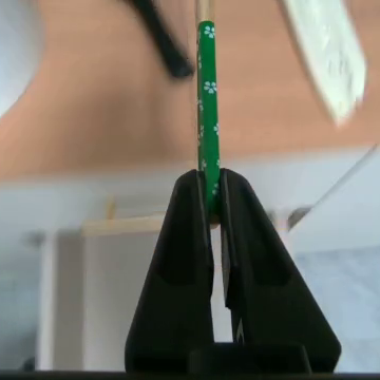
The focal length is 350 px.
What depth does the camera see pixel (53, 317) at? 19.5 inches
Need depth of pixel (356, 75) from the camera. 9.5 inches
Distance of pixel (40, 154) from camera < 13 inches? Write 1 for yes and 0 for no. 1
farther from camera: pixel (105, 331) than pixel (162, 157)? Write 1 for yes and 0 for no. 1
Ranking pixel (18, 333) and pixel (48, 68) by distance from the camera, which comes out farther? pixel (18, 333)
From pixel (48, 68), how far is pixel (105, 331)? 18.1 inches
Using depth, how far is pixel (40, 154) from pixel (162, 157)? 3.2 inches
